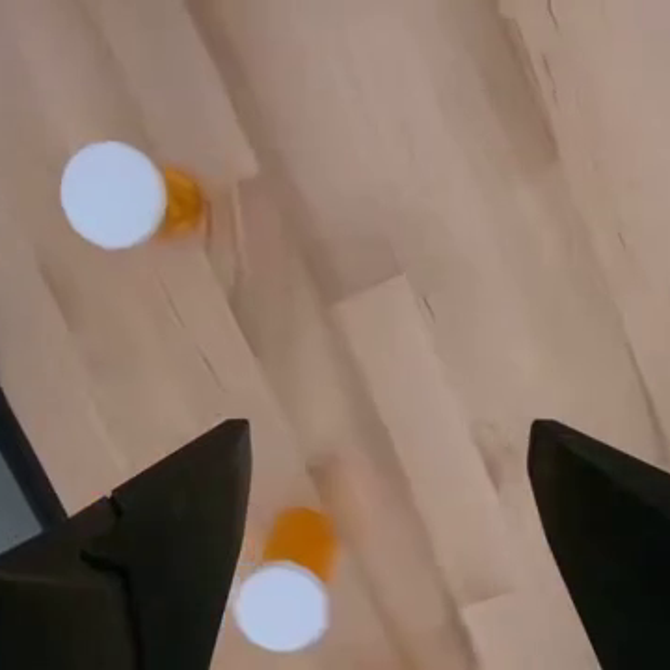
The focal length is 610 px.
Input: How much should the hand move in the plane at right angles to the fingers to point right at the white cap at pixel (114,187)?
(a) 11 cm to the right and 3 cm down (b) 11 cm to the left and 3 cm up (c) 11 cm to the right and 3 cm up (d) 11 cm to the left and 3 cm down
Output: (b)
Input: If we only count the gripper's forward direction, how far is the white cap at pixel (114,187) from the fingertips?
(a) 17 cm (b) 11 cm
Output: (a)
